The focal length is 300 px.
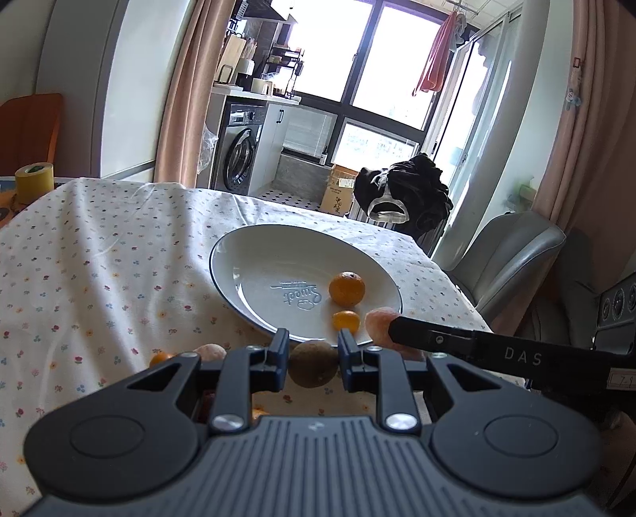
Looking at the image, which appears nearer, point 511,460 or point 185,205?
point 511,460

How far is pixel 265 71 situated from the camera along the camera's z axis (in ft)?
7.714

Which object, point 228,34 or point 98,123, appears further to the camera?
point 228,34

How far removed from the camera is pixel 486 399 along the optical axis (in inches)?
2.38

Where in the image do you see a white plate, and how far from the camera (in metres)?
(254, 255), 0.339 metres

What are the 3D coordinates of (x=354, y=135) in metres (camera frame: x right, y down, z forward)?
(0.387, -1.249, 2.637)

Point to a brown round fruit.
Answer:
(312, 364)

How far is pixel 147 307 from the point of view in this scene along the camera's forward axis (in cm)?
24.4

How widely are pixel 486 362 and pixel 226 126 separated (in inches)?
67.54

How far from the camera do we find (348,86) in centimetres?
237.9

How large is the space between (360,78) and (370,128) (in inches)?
19.69

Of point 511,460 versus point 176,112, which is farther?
point 176,112

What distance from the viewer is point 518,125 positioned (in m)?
0.956

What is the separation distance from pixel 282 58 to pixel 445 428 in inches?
117.58

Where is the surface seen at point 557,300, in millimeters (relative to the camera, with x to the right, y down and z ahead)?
(1133, 161, 1023)

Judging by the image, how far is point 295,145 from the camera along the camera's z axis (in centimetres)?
275.4

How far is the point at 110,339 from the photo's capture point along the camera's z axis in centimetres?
19.2

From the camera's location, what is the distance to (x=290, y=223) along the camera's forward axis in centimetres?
49.1

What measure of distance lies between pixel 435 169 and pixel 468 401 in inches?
51.49
